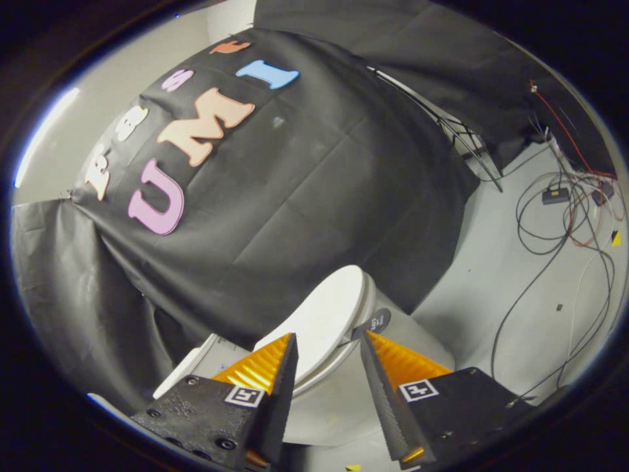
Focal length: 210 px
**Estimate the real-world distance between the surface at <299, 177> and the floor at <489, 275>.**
roughly 62.5 centimetres

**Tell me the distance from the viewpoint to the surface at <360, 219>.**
roughly 63.1 centimetres

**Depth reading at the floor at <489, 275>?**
roughly 37.9 centimetres

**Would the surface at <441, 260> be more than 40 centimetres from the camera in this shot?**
yes

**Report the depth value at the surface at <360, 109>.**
roughly 58.6 centimetres

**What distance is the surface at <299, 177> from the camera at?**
roughly 62.8 centimetres

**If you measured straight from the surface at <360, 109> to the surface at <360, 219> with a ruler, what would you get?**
roughly 44.2 centimetres

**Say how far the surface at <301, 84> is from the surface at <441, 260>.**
roughly 89.7 centimetres

